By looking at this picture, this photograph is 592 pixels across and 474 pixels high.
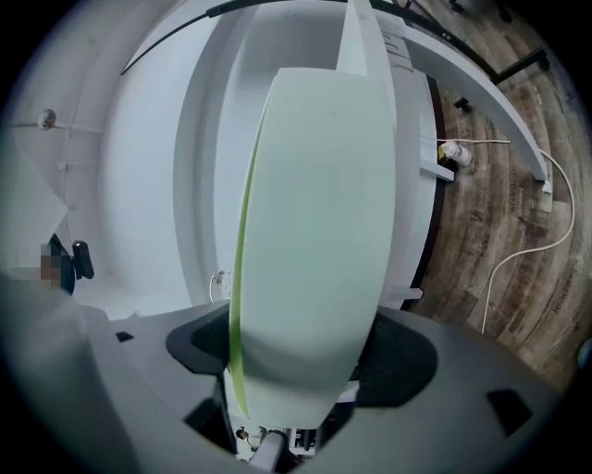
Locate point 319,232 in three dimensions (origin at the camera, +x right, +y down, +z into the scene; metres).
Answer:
(0.010, 0.000, 0.056)

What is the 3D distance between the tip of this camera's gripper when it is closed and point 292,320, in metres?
0.051

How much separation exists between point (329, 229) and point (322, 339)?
52mm

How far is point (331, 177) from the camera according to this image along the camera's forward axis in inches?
2.16

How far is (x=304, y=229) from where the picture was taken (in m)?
0.056

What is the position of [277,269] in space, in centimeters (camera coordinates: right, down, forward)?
(-0.8, 1.5, 5.7)

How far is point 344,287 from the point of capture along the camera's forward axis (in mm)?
56

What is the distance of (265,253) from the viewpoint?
0.057 m

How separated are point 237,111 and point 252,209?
0.832 m

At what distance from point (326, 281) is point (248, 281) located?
0.034m

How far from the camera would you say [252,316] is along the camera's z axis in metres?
0.058

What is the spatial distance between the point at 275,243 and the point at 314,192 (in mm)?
26

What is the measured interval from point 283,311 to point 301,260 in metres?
0.025

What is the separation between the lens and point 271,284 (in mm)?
57

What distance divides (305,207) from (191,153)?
0.874 metres

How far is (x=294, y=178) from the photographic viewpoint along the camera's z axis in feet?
0.183

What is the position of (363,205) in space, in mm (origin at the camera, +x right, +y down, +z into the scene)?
(28, -12, 54)

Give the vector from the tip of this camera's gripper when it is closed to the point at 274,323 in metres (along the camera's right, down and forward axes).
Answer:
(-0.003, -0.012, -0.049)

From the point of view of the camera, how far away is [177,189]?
0.615 m

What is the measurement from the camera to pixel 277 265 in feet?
0.187
